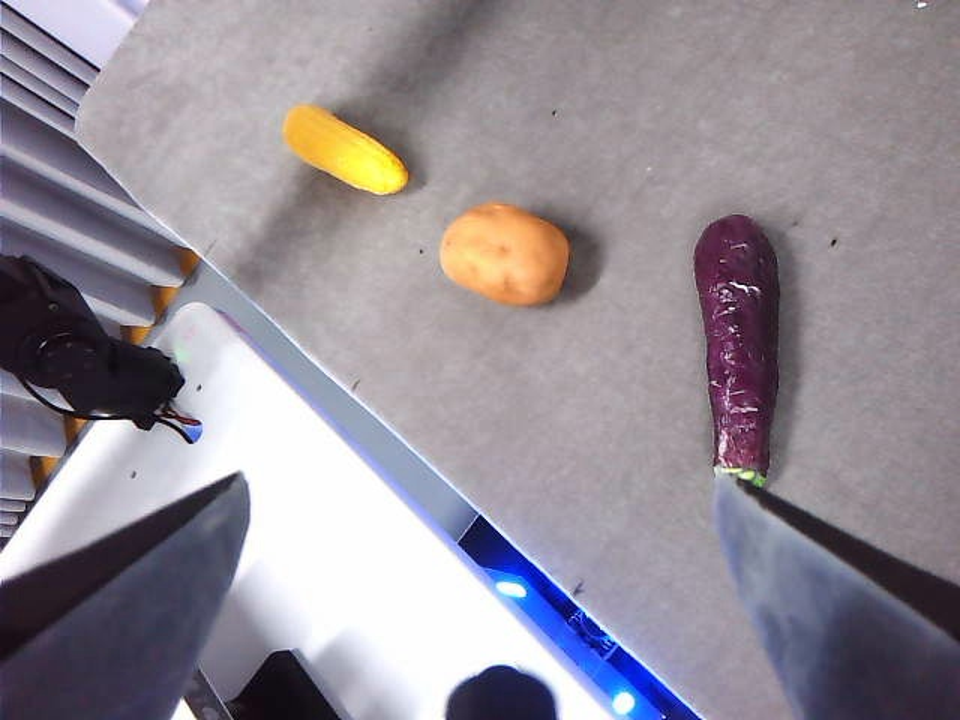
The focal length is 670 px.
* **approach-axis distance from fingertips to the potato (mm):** 299
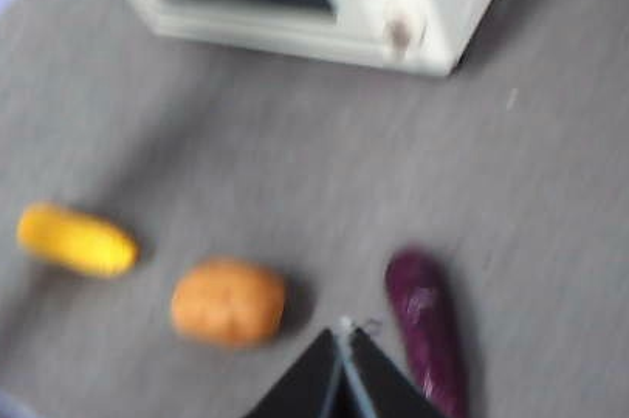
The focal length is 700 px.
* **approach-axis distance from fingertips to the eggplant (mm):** 283
